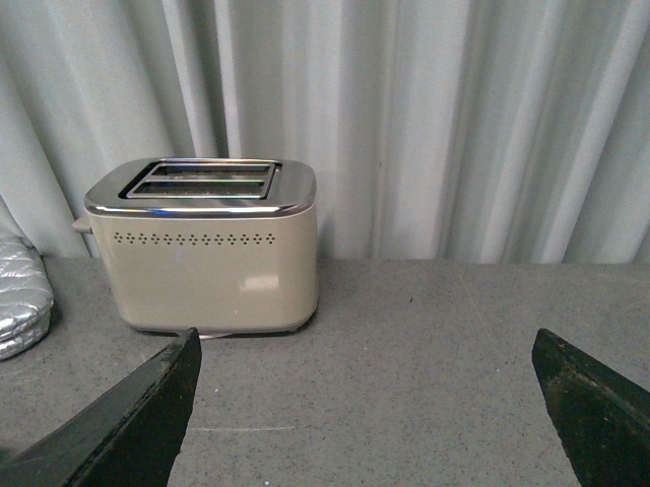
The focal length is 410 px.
- What is the fingertip distance to the toaster at (206, 240)? I need it in cm.
- I'd put it at 35cm.
